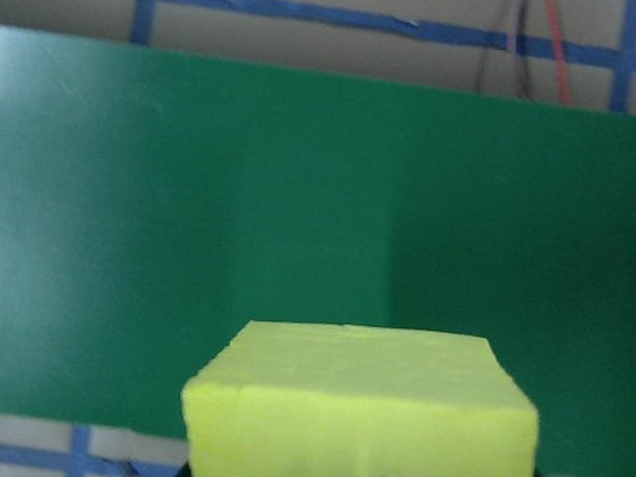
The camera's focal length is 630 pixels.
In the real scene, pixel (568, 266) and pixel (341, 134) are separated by 10 cm, point to point.
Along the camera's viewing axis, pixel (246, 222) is 25 cm out.
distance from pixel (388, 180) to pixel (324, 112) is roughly 4 cm
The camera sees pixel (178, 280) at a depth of 25 cm.
